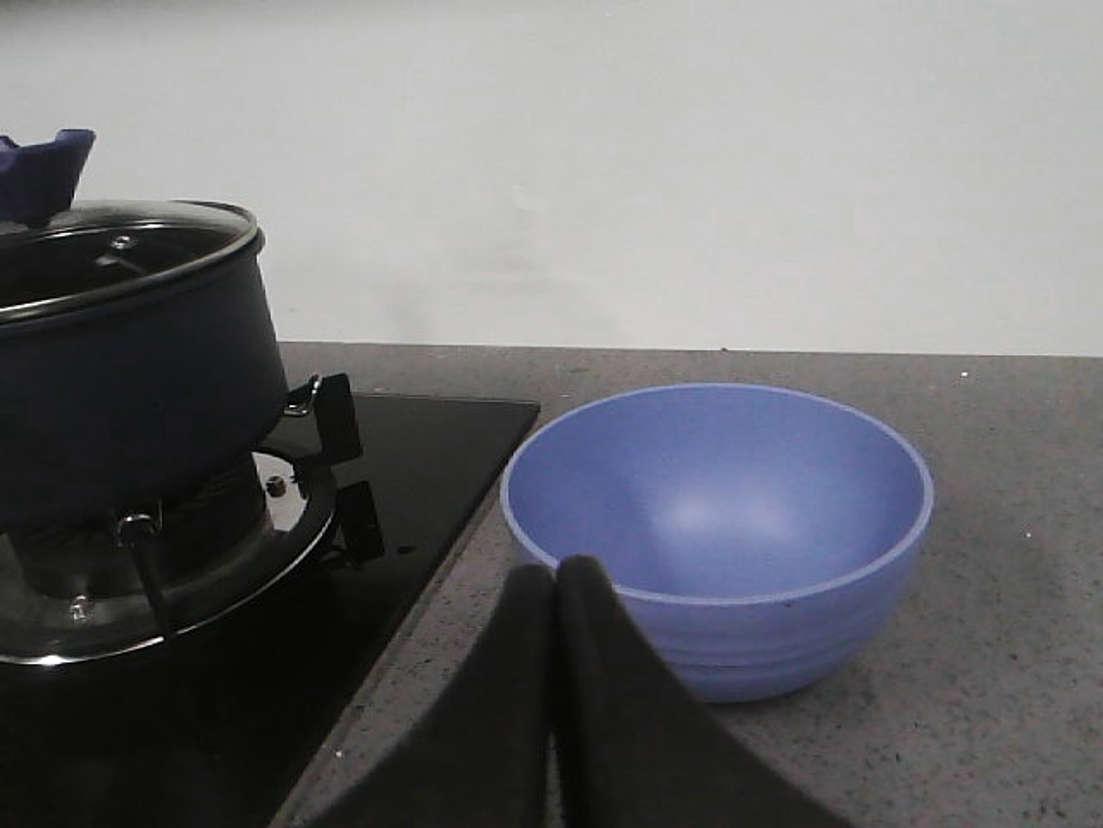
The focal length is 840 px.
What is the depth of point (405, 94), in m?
0.569
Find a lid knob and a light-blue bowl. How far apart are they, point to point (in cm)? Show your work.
Lid knob: at (40, 173), depth ≈ 34.3 cm
Light-blue bowl: at (752, 516), depth ≈ 36.2 cm
Offset across the image ≈ 32.4 cm
Depth offset = 36.2 − 34.3 = 1.9 cm
Straight-line distance = √(offset across the image² + depth offset²) = √(32.4² + 1.9²) = 32.5 cm
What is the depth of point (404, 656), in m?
0.335
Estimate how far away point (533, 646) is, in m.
0.089
